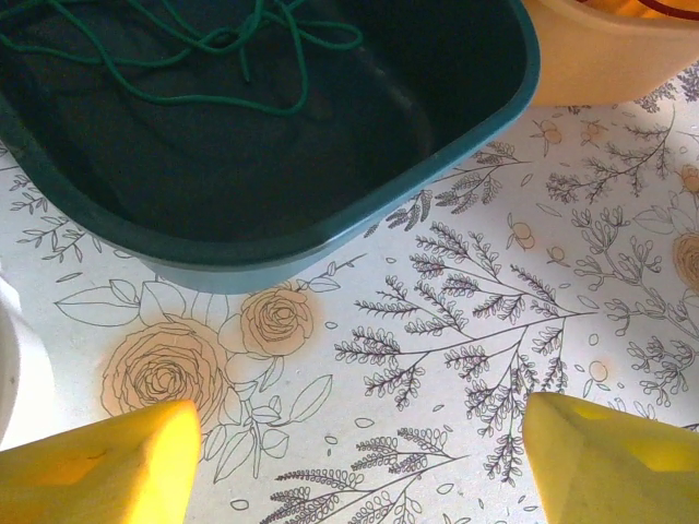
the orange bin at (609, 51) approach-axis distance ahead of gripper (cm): 13
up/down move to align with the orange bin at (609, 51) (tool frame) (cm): up 7
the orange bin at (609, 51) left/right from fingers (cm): right 11
